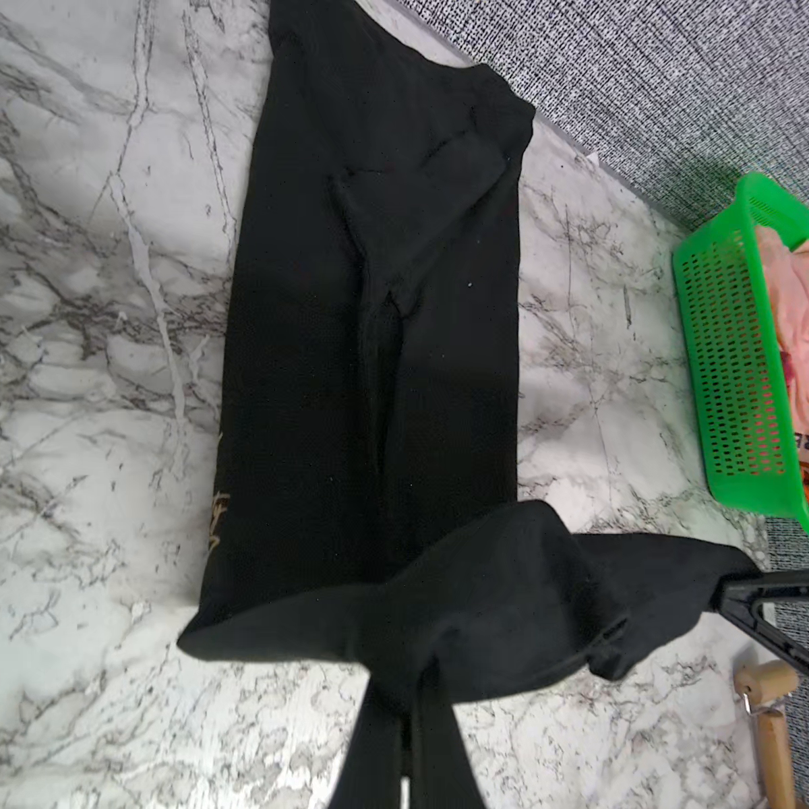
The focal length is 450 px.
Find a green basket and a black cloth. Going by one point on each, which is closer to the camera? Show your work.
Green basket: pixel (737, 377), depth ≈ 48.3 cm
Black cloth: pixel (382, 327), depth ≈ 31.8 cm
Depths: 31.8 < 48.3
Closer: black cloth
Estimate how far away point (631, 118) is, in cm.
49.4
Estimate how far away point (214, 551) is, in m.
0.234
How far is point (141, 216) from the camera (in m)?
0.251
